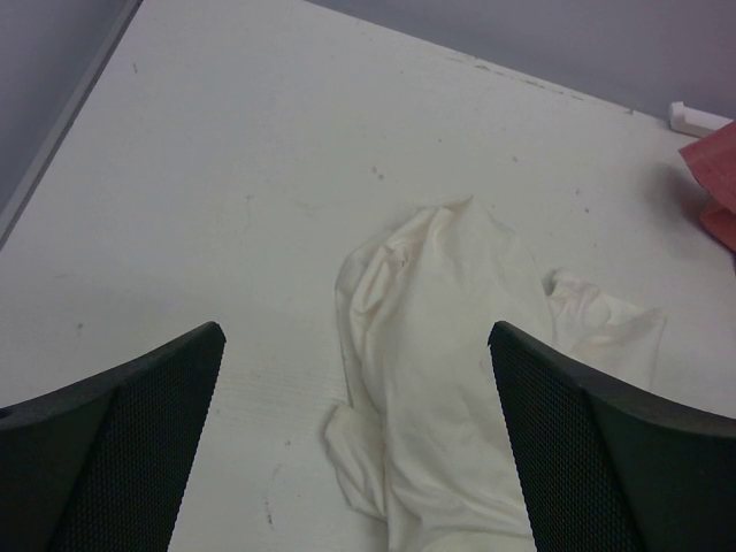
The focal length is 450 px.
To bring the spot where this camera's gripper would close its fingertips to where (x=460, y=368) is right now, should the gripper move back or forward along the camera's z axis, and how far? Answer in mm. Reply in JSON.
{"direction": "forward", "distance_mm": 205}

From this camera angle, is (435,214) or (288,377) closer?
(288,377)

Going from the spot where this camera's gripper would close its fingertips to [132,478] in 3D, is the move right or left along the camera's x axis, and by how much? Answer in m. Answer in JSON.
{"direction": "left", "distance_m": 0.044}

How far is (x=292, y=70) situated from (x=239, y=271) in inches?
10.42

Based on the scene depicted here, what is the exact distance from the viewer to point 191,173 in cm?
43.9

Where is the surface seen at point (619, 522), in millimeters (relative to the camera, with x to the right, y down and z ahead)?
(41, 41, 75)

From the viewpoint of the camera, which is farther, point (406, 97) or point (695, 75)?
point (695, 75)

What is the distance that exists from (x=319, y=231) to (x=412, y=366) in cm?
17.4

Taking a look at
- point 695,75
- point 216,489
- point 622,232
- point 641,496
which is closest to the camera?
point 641,496

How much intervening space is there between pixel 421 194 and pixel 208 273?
24.0 cm

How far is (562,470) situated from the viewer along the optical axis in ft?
0.32

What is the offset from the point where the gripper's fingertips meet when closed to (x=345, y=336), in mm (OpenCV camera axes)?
(-19, 27, 259)

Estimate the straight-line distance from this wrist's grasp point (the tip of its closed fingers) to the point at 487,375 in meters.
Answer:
0.23

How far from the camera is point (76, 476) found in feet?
0.25

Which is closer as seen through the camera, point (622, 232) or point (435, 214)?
point (435, 214)

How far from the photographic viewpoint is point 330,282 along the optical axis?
1.411ft

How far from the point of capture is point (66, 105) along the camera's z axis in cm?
44.3

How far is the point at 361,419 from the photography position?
0.38 m

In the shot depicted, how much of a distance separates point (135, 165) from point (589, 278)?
0.49 m

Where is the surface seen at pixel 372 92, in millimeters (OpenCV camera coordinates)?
(-4, -226, 542)

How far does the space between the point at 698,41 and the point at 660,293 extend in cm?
34.5

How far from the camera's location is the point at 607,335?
0.46m

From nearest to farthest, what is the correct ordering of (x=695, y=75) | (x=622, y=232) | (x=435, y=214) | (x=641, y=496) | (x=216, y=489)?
(x=641, y=496), (x=216, y=489), (x=435, y=214), (x=622, y=232), (x=695, y=75)

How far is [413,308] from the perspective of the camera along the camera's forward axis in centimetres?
36.6

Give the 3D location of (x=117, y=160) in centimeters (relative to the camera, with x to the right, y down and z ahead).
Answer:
(-24.7, -11.4, 42.6)

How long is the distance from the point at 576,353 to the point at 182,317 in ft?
1.17

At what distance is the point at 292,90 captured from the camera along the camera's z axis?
0.51 meters
